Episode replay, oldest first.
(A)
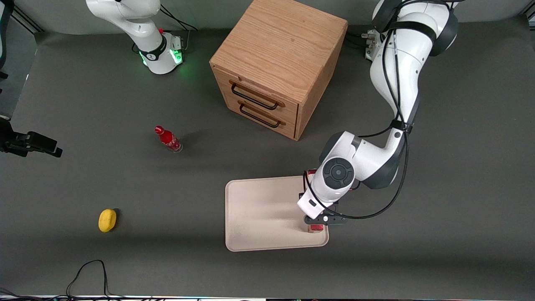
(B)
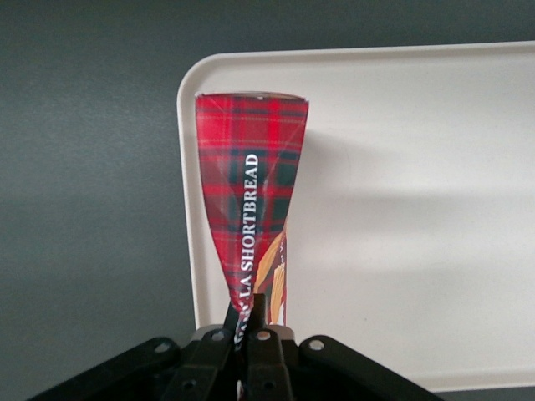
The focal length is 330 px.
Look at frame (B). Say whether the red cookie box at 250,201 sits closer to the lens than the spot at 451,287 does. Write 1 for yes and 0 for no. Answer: 1
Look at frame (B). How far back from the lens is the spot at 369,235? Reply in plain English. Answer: That's 250 mm.
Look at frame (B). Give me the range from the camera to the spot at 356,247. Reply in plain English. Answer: 251 mm from the camera.
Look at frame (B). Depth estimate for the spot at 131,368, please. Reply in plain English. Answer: Somewhere near 98 mm.
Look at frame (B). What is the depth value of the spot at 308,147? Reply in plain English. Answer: About 240 mm from the camera.
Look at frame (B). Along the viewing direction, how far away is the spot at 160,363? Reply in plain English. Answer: I'd say 102 mm.
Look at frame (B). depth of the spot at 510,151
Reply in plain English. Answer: I'd estimate 244 mm.
